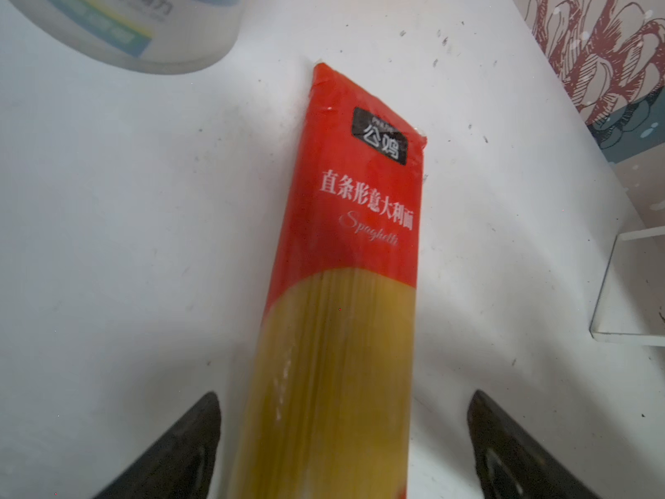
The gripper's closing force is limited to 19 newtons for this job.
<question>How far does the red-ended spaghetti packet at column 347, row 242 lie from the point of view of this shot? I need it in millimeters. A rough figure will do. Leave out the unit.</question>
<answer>136</answer>
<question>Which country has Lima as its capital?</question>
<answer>Peru</answer>
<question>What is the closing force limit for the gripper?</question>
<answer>19 newtons</answer>
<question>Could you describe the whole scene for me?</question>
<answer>A packet of spaghetti with a red top lies on a white surface, with two dark gripper fingers on either side of it. Part of a whitish rounded container shows at the top left. On the right there is something with a red and white floral pattern and a white-edged object.</answer>
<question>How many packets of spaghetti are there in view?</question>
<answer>There is one packet of spaghetti.</answer>
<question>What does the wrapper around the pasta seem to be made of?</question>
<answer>It seems to be made of thin, shiny plastic, partly clear.</answer>
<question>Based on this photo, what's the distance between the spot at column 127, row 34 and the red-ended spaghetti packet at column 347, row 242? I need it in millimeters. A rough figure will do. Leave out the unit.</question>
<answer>124</answer>
